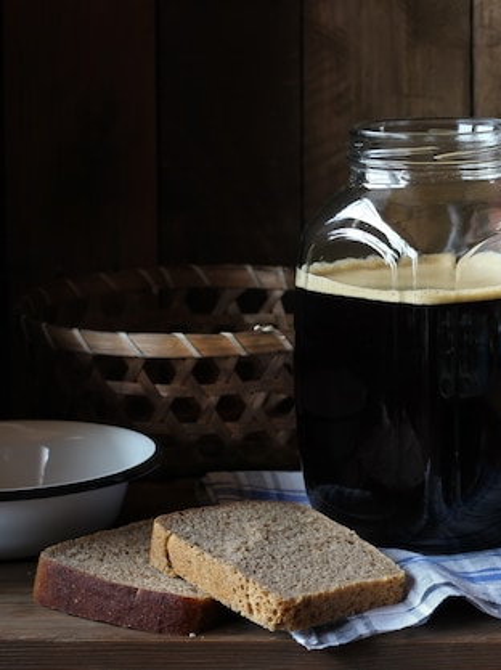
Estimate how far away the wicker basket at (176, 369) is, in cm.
128.7
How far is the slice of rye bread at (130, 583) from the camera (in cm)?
111.1
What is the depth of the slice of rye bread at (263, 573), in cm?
111.7
